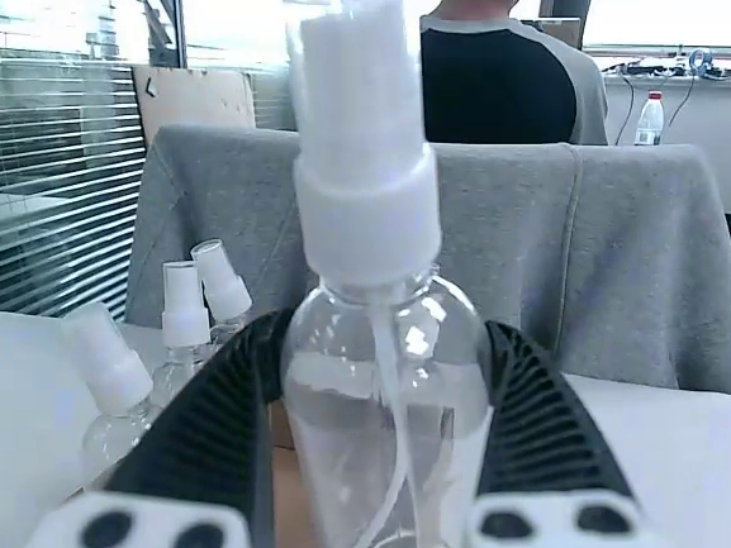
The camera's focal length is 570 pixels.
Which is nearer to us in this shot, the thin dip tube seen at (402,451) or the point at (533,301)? thin dip tube seen at (402,451)
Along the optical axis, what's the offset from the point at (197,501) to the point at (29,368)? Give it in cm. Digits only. 45.9
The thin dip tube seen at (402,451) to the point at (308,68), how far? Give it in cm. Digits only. 7.9
